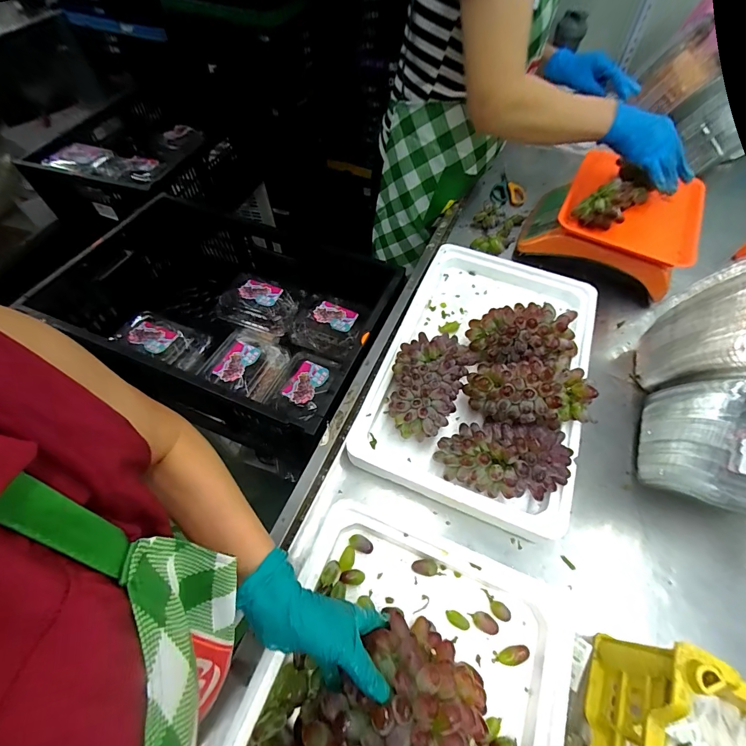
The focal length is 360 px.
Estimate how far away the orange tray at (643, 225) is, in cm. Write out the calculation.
Opposite edges: (568, 191), (701, 232)
Actual size ≈ 26.6 cm
Apparent size = √((701 − 568)² + (232 − 191)²) = 139 px
Depth = focal length × actual size / apparent size = 360 × 26.6 / 139 = 68.9 cm
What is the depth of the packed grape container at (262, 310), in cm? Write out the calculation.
Opposite edges: (220, 295), (293, 320)
Actual size ≈ 18.2 cm
Apparent size = √((293 − 220)² + (320 − 295)²) = 77 px
Depth = focal length × actual size / apparent size = 360 × 18.2 / 77 = 85.1 cm
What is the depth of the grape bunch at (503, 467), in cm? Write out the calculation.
Opposite edges: (434, 454), (570, 465)
Actual size ≈ 17.9 cm
Apparent size = √((570 − 434)² + (465 − 454)²) = 136 px
Depth = focal length × actual size / apparent size = 360 × 17.9 / 136 = 47.4 cm
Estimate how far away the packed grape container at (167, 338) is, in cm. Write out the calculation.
Opposite edges: (130, 325), (204, 357)
Actual size ≈ 17.4 cm
Apparent size = √((204 − 130)² + (357 − 325)²) = 81 px
Depth = focal length × actual size / apparent size = 360 × 17.4 / 81 = 77.3 cm
